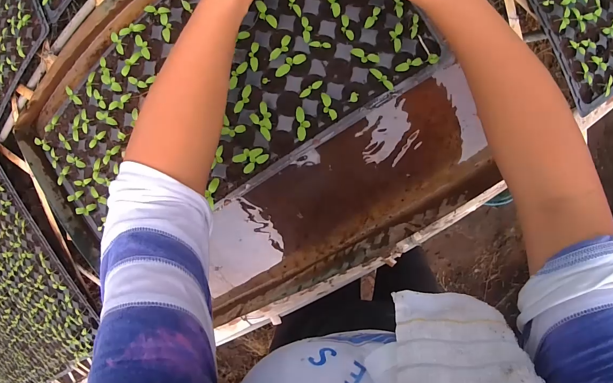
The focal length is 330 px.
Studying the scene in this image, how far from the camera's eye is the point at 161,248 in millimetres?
222

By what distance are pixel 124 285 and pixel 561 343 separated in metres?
0.296

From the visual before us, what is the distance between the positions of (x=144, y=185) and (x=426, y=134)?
35.0 cm

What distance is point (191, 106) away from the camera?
0.834ft

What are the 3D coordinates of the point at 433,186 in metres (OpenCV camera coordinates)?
(0.176, -0.007, 0.436)

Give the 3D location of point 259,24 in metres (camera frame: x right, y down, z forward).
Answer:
(-0.060, -0.204, 0.363)

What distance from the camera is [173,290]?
0.673ft

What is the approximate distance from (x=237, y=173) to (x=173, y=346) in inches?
10.77

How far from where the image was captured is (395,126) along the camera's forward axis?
0.423 m

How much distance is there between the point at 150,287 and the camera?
0.196 m

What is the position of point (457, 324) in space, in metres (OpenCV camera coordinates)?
(0.113, 0.101, 0.215)

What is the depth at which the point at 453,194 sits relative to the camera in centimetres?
40.4

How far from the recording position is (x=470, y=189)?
0.388 meters

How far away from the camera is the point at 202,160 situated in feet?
0.937

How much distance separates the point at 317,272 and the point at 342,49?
11.58 inches

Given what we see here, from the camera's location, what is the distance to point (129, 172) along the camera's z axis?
246 mm

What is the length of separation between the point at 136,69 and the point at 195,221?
271 mm
